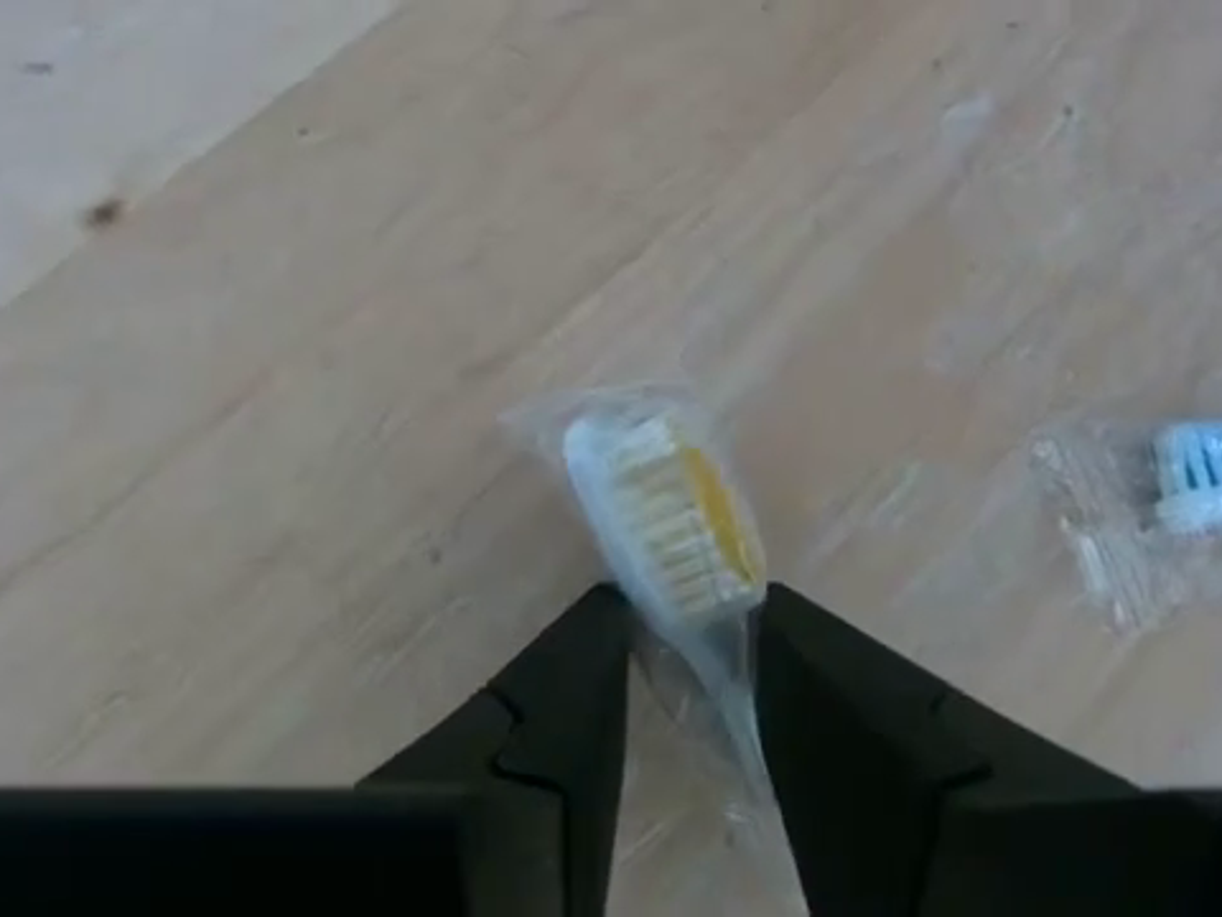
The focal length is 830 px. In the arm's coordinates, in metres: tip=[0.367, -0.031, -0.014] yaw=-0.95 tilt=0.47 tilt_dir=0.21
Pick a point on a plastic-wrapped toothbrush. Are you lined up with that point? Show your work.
Plastic-wrapped toothbrush: pixel (660, 510)
Going straight down, the gripper lands at: (680, 610)
Gap right in the image ≈ -0.007 m
Gap up in the image ≈ 0.013 m
Image right, in the arm's axes = (cos(yaw), sin(yaw)) = (cos(-0.95), sin(-0.95)) = (0.582, -0.813)
Image up, in the arm's axes = (-sin(yaw), cos(yaw)) = (0.813, 0.582)
Move = gap right · image right + gap up · image up = -0.007 · (0.582, -0.813) + 0.013 · (0.813, 0.582) = (0.006, 0.013) m
New position = tip + move = (0.367, -0.031) + (0.006, 0.013) = (0.373, -0.018) m
Length of the move = √(0.006² + 0.013²) = 0.014 m
Lined up (within 0.02 m)? 0.014 < 0.02, so yes
